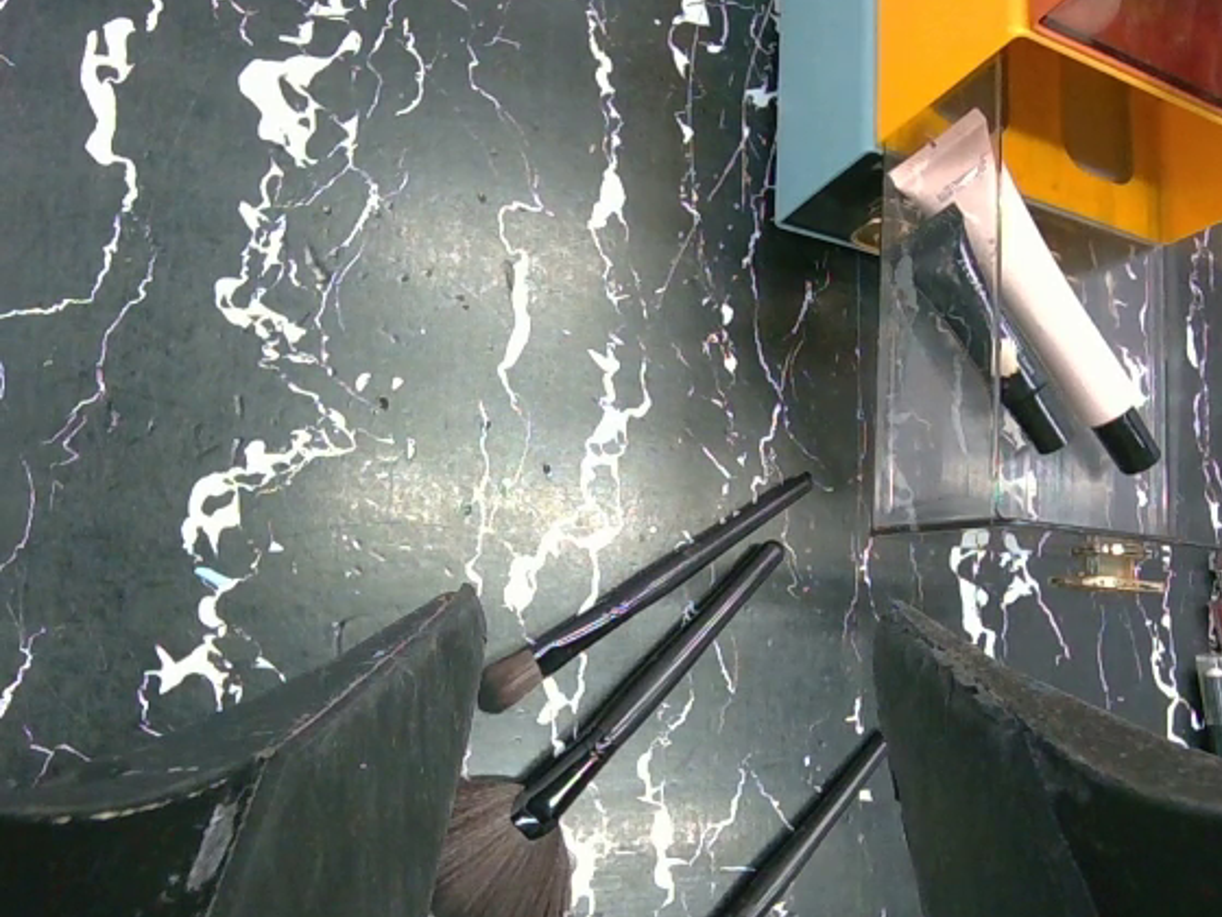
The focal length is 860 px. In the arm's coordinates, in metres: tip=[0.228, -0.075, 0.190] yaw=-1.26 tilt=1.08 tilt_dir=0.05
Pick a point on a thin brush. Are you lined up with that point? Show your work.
Thin brush: pixel (511, 675)
Spot straight below the gripper: (460, 622)
Error right in the image ~ 0.018 m
Error up in the image ~ -0.019 m
Image right, in the arm's axes = (cos(yaw), sin(yaw)) = (cos(-1.26), sin(-1.26)) = (0.306, -0.952)
Image up, in the arm's axes = (-sin(yaw), cos(yaw)) = (0.952, 0.306)
Move = error right * image right + error up * image up = 0.018 * (0.306, -0.952) + (-0.019) * (0.952, 0.306) = (-0.013, -0.023) m
New position = tip + move = (0.228, -0.075) + (-0.013, -0.023) = (0.215, -0.098) m
Distance to move = sqrt((-0.013)**2 + (-0.023)**2) = 0.026 m
Lined up (within 0.02 m)? 0.026 >= 0.02, so no
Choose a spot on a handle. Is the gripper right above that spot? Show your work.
Handle: pixel (546, 795)
Spot straight below the gripper: (460, 622)
Error right in the image ~ 0.031 m
Error up in the image ~ -0.061 m
Image right, in the arm's axes = (cos(yaw), sin(yaw)) = (cos(-1.26), sin(-1.26)) = (0.306, -0.952)
Image up, in the arm's axes = (-sin(yaw), cos(yaw)) = (0.952, 0.306)
Move = error right * image right + error up * image up = 0.031 * (0.306, -0.952) + (-0.061) * (0.952, 0.306) = (-0.049, -0.048) m
New position = tip + move = (0.228, -0.075) + (-0.049, -0.048) = (0.179, -0.123) m
Distance to move = sqrt((-0.049)**2 + (-0.048)**2) = 0.069 m
Lined up (within 0.02 m)? 0.069 >= 0.02, so no
